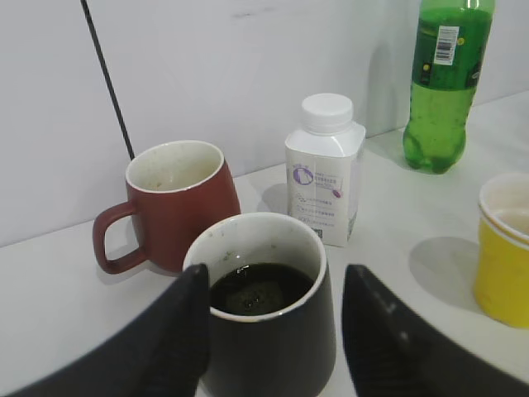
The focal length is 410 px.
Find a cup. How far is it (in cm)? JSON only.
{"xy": [166, 169], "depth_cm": 35.6}
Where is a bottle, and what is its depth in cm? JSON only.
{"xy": [455, 26], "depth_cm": 34.7}
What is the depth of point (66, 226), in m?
0.40
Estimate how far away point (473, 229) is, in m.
0.35
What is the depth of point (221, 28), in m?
0.37
